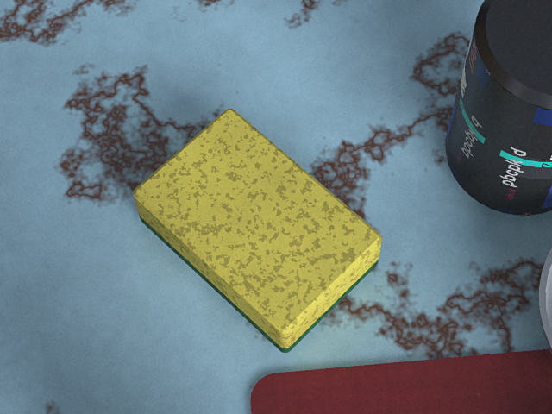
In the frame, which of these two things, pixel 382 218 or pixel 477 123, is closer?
pixel 477 123

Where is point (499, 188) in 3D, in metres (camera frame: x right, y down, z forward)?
(0.107, -0.009, 0.531)

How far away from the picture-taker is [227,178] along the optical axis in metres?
0.53

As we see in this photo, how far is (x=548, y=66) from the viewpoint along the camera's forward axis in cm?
46.3

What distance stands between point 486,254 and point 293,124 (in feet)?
0.39

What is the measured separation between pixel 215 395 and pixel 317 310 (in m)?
0.06

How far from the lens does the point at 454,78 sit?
0.59 metres

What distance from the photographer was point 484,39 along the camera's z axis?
0.47m

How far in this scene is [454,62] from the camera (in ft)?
1.95

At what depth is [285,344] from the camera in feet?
1.68

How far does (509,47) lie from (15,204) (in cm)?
25.8

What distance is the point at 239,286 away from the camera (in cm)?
50.7

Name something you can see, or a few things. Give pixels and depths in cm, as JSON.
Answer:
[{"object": "sponge", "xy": [258, 228], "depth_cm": 51.9}]

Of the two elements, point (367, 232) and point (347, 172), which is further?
point (347, 172)

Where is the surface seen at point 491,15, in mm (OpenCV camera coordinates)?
(92, -82, 474)

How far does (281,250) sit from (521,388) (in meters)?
0.13

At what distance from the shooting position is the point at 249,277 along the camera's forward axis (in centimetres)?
50.9

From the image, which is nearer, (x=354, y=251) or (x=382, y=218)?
(x=354, y=251)
